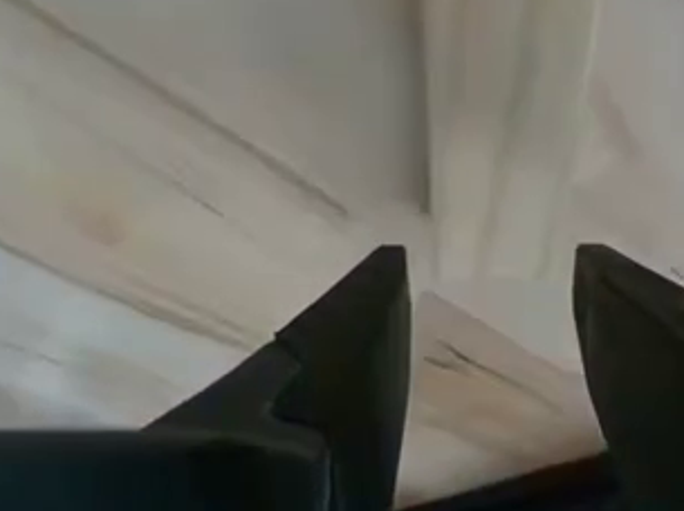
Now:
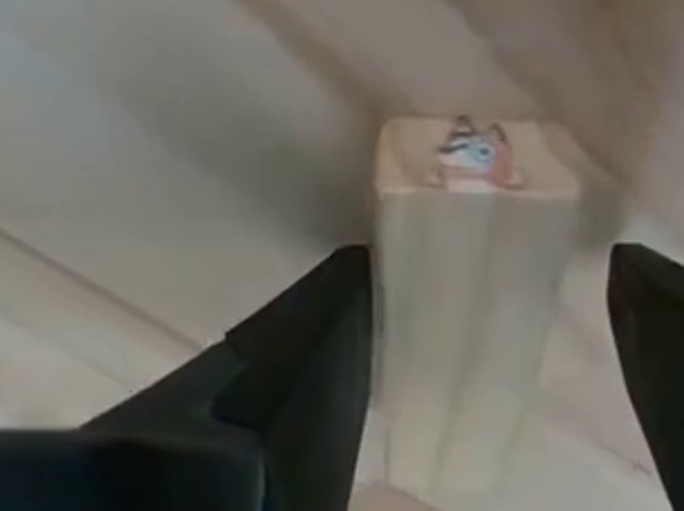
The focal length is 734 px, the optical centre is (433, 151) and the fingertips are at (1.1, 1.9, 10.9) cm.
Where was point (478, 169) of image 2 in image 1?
out of view
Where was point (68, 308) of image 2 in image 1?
[133, 113]
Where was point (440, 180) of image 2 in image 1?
out of view
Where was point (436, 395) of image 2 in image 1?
[480, 165]
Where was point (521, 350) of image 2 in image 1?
[561, 112]
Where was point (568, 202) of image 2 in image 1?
out of view
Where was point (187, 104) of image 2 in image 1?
out of view
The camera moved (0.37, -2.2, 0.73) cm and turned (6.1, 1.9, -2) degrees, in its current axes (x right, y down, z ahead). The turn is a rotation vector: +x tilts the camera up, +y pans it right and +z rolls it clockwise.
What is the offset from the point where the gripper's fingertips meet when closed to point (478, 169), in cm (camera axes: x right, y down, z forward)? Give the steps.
Match in image 1: out of view, so can't triangulate
Depth ≈ 9.4 cm
Right of the camera = (x - centre x) · depth / focal length = (478 - 433) · 9.4 / 734 = 0.6 cm
Down from the camera = (y - centre y) · depth / focal length = (169 - 151) · 9.4 / 734 = 0.2 cm
Offset = (right, down, depth) - fingertips = (0.6, 0.2, 9.4) - (1.1, 1.9, 10.9) = (-0.5, -1.7, -1.5) cm
Between the fingers? no
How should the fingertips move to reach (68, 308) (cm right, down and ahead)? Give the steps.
Match in image 1: (133, 113)
Lens distortion: small
Corrected for the turn = (133, 113) rotated by (-6.1, -1.9, 2) degrees = (105, 180)
Disparity in y = 180 - 308 = -128 px
Pixels from centre = 180 - 151 = 29 px
Depth = (focal length · move down - pixels from centre · move ahead) / disparity = (734 · (-2.2) - 29 · 0.73) / (-128) = (-1614.8 - 21.17) / (-128) = -1635.97 / (-128) = 12.8 cm
Right of the camera = (x - centre x) · depth / focal length = (68 - 433) · 12.8 / 734 = -6.4 cm
Down from the camera = (y - centre y) · depth / focal length = (308 - 151) · 12.8 / 734 = 2.7 cm
Offset = (right, down, depth) - fingertips = (-6.4, 2.7, 12.8) - (1.1, 1.9, 10.9) = (-7.5, 0.8, 1.9) cm
Between the fingers? no
